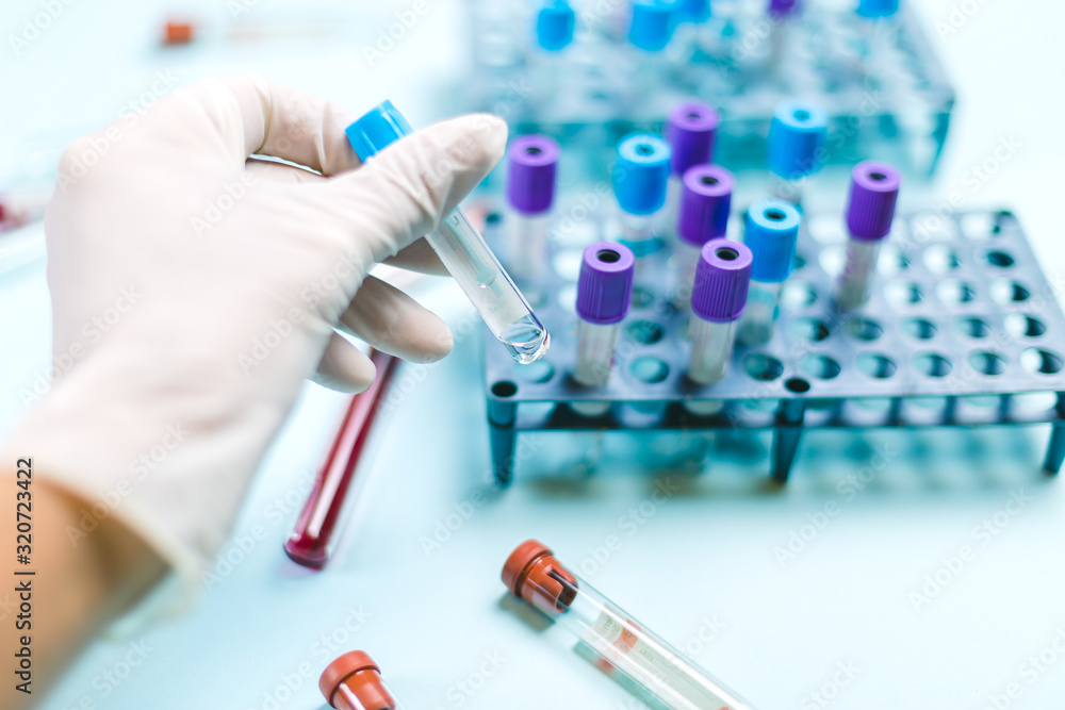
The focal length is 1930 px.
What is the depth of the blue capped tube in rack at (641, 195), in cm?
60.9
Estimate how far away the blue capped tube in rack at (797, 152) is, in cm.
62.4
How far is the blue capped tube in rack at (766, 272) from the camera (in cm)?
59.1
